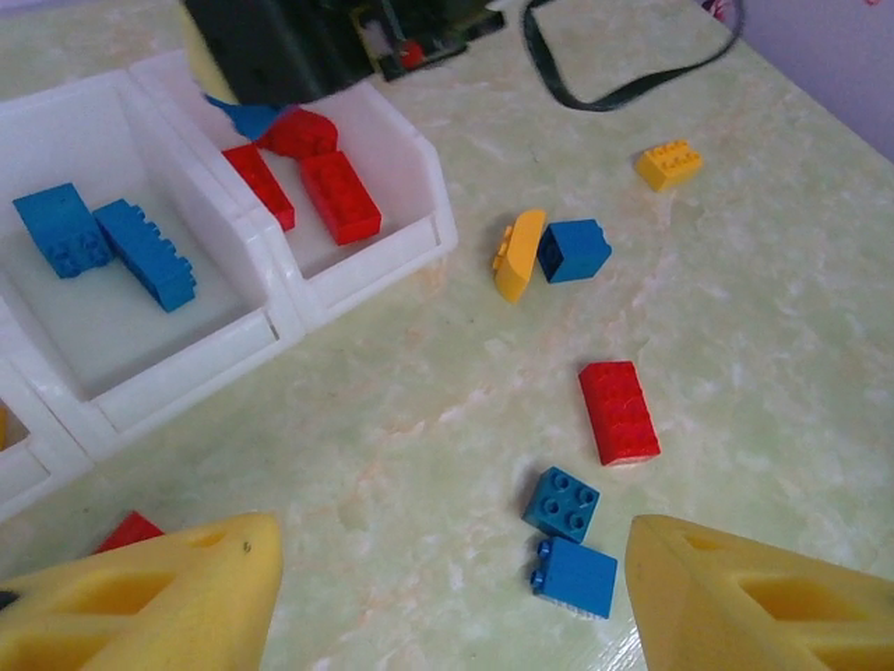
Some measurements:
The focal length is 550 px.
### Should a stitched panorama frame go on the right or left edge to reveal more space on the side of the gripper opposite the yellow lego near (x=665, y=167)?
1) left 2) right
1

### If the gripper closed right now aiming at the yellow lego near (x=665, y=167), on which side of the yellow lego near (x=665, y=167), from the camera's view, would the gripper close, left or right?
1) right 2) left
2

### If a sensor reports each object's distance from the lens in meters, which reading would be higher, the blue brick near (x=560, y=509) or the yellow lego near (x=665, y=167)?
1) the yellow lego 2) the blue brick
1

